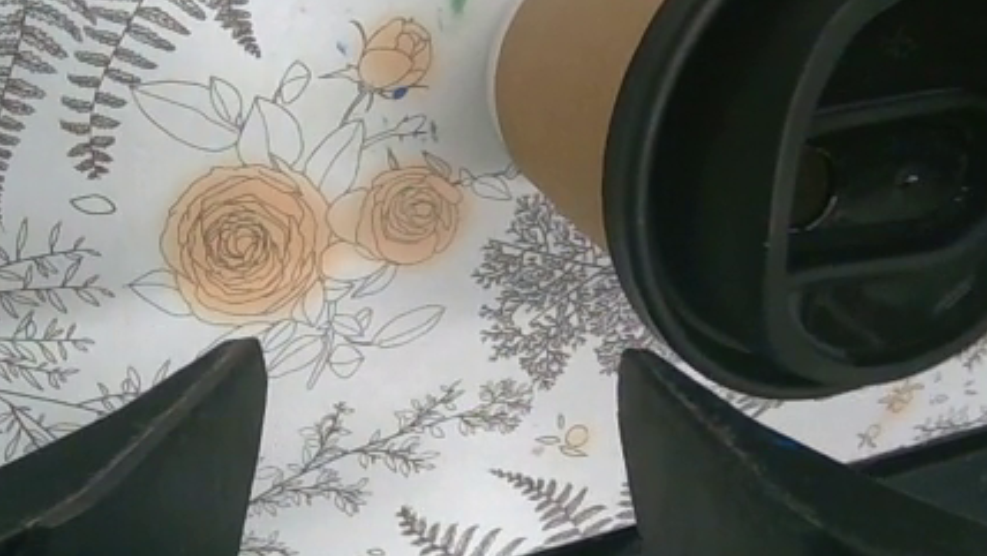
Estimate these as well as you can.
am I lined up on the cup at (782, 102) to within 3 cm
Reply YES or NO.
NO
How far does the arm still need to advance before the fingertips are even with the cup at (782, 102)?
1.2 cm
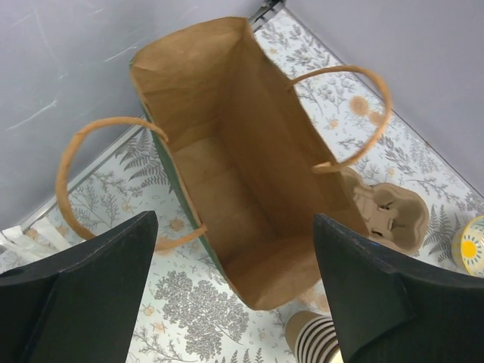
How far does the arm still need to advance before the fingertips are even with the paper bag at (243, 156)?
23.4 cm
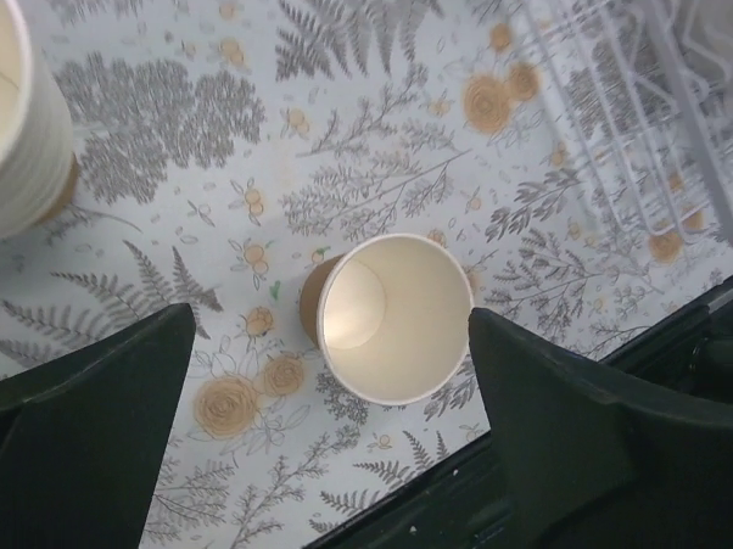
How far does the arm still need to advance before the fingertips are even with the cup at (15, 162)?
2.3 cm
